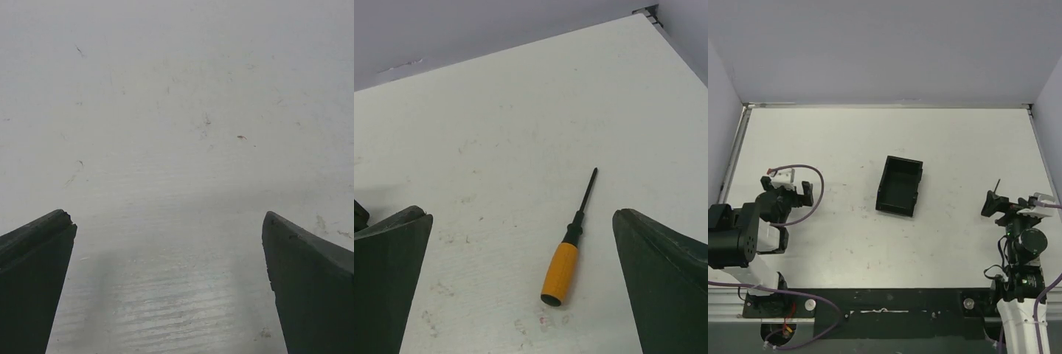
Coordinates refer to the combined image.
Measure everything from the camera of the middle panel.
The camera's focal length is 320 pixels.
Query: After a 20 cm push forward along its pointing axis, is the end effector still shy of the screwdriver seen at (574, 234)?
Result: no
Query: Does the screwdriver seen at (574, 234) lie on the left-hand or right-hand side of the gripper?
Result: right
